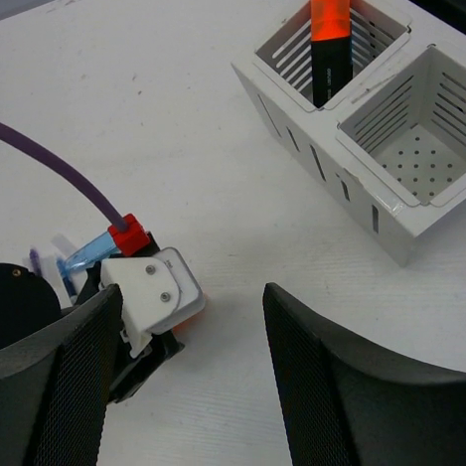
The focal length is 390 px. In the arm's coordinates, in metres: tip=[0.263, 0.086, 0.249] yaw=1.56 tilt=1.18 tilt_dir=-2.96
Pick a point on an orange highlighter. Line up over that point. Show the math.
Orange highlighter: at (331, 41)
Going straight down, the gripper lands at: (304, 314)
Offset right in the picture ≈ 0.053 m
Offset up in the picture ≈ 0.186 m
Picture right, in the arm's axes = (cos(yaw), sin(yaw)) = (cos(1.56), sin(1.56)) = (0.011, 1.000)
Picture up, in the arm's axes = (-sin(yaw), cos(yaw)) = (-1.000, 0.011)
Move = offset right × picture right + offset up × picture up = 0.053 × (0.011, 1.000) + 0.186 × (-1.000, 0.011) = (-0.185, 0.055) m
Target = tip + move = (0.263, 0.086) + (-0.185, 0.055) = (0.078, 0.141) m
Length of the move = √((-0.185)² + 0.055²) = 0.193 m
Lined up before moving (within 0.02 m)? 0.193 ≥ 0.02, so no
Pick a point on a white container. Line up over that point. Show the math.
White container: at (408, 140)
Going straight down, the gripper lands at: (304, 314)
Offset right in the picture ≈ 0.102 m
Offset up in the picture ≈ 0.144 m
Picture right, in the arm's axes = (cos(yaw), sin(yaw)) = (cos(1.56), sin(1.56)) = (0.011, 1.000)
Picture up, in the arm's axes = (-sin(yaw), cos(yaw)) = (-1.000, 0.011)
Move = offset right × picture right + offset up × picture up = 0.102 × (0.011, 1.000) + 0.144 × (-1.000, 0.011) = (-0.143, 0.104) m
Target = tip + move = (0.263, 0.086) + (-0.143, 0.104) = (0.120, 0.190) m
Length of the move = √((-0.143)² + 0.104²) = 0.177 m
Lined up before moving (within 0.02 m)? 0.177 ≥ 0.02, so no
